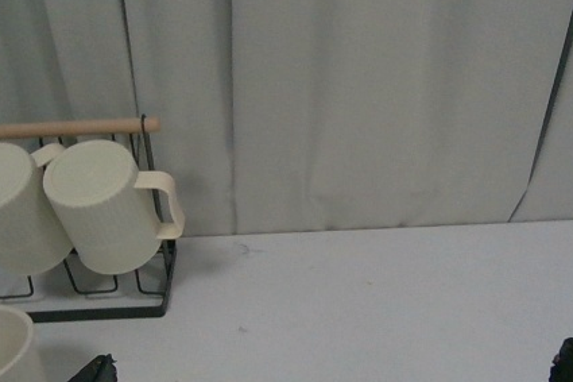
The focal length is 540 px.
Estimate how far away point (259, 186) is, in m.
0.607
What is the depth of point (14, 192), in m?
0.420
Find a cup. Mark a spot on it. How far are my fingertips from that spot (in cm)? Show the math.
Where the fingertips would meet: pixel (311, 358), depth ≈ 10.0 cm
Cup: pixel (96, 186), depth ≈ 42.5 cm
Forward = object depth - fingertip depth = 42.5 - 10.0 = 32.5 cm
Right of the fingertips ≈ -14.5 cm
Down from the fingertips ≈ -6.2 cm
Total distance = √(forward² + right² + down²) = √(32.5² + (-14.5)² + (-6.2)²) = 36.1 cm
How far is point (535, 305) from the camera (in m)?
0.525
